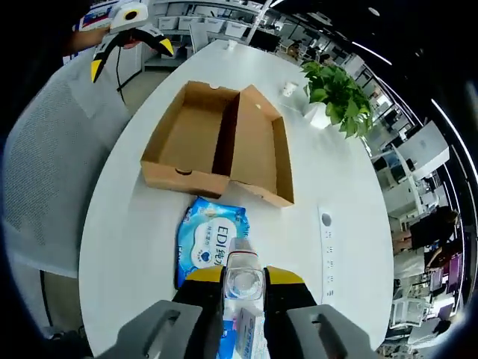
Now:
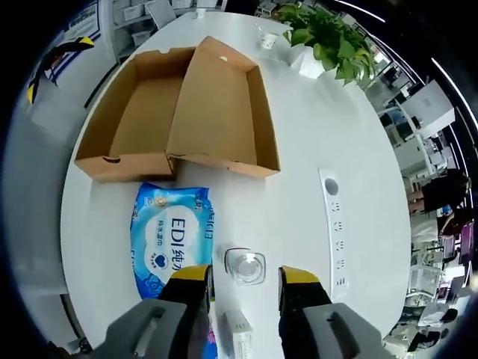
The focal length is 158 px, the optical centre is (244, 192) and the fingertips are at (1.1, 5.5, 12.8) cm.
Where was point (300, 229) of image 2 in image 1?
[302, 248]
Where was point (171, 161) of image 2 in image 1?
[228, 184]
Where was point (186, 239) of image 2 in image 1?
[227, 242]
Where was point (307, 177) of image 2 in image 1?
[308, 210]
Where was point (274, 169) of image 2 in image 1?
[290, 201]
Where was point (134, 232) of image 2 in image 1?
[182, 232]
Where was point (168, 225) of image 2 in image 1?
[215, 230]
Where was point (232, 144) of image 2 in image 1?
[264, 179]
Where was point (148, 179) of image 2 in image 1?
[197, 193]
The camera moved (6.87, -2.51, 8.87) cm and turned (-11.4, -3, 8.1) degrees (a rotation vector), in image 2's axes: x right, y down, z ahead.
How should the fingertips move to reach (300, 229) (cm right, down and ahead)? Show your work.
Match in image 1: (302, 248)
Lens distortion: too large to triangulate
Depth ≈ 26.7 cm
Right of the camera ≈ 10.0 cm
Down from the camera ≈ 6.7 cm
Offset = (right, down, depth) - fingertips = (10.0, 6.7, 26.7) - (1.1, 5.5, 12.8) = (8.9, 1.2, 13.9) cm
Between the fingers? no
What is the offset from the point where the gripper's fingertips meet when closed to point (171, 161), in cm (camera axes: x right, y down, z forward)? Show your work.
Match in image 1: (228, 184)
Lens distortion: too large to triangulate
Depth ≈ 17.5 cm
Right of the camera ≈ -8.9 cm
Down from the camera ≈ -3.8 cm
Offset = (right, down, depth) - fingertips = (-8.9, -3.8, 17.5) - (1.1, 5.5, 12.8) = (-10.0, -9.3, 4.7) cm
Between the fingers? no
